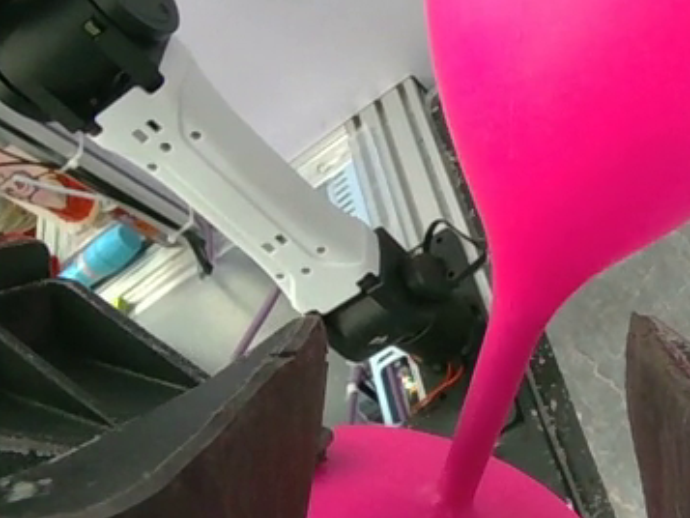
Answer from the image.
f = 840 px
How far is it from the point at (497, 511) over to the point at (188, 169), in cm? 37.0 centimetres
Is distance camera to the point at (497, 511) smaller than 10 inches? yes
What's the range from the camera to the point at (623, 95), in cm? 11.0 centimetres
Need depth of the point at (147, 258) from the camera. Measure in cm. 102.8 centimetres
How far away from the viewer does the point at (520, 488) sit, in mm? 171 millimetres
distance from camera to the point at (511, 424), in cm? 61.9 centimetres
